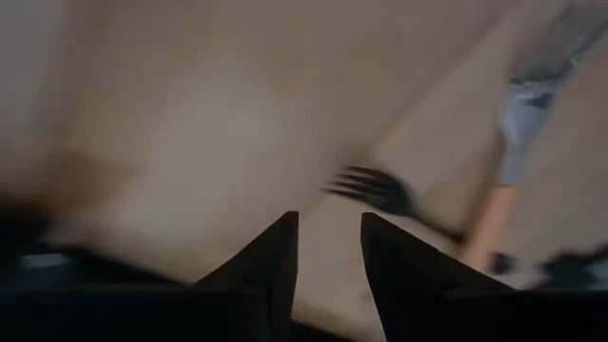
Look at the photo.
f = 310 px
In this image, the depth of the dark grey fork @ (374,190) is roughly 181 millimetres.
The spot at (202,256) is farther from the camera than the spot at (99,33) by 81 millimetres.
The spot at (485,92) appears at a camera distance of 152 millimetres.
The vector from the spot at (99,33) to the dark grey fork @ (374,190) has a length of 151 millimetres.
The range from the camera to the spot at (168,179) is 163 millimetres.
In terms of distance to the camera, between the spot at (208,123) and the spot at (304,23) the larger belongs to the spot at (208,123).
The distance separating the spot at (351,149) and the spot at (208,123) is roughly 74 millimetres.
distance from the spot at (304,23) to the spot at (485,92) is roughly 96 millimetres
